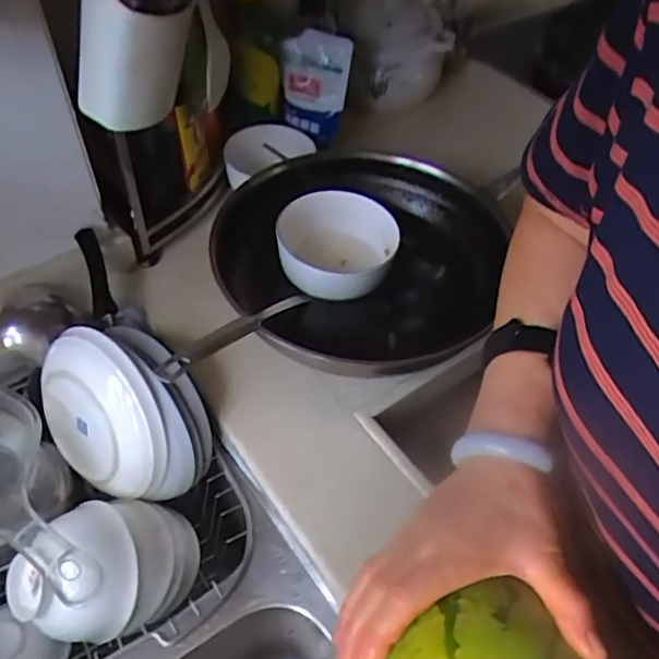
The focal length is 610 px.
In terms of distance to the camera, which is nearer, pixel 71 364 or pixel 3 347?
pixel 71 364

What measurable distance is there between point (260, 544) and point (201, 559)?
0.12m

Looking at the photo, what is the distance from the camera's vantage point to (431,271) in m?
0.71

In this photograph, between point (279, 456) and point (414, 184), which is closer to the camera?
point (279, 456)

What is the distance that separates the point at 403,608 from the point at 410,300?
1.304ft

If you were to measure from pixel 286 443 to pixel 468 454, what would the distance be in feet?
0.80

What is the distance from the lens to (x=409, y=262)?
726mm

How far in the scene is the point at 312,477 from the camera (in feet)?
1.93

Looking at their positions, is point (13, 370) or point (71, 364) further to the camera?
point (13, 370)

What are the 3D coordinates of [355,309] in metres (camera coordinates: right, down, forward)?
(0.029, -0.022, 0.677)

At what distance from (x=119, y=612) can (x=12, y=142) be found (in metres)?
0.42

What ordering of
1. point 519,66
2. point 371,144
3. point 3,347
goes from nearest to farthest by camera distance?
point 3,347 → point 371,144 → point 519,66

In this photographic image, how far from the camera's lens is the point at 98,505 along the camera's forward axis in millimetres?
575

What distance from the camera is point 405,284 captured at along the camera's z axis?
2.312 feet

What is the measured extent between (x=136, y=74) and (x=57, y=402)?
0.32 meters

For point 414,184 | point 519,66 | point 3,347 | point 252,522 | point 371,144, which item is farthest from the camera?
point 519,66

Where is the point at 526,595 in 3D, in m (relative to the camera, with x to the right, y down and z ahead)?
(0.112, 0.151, 0.345)

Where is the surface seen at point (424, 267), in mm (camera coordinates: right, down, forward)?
(113, -73, 718)

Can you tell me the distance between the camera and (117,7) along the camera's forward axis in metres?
0.44

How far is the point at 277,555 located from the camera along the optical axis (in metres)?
0.55

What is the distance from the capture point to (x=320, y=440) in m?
0.61

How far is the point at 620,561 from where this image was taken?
1.159ft

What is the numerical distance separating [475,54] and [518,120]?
0.15 meters
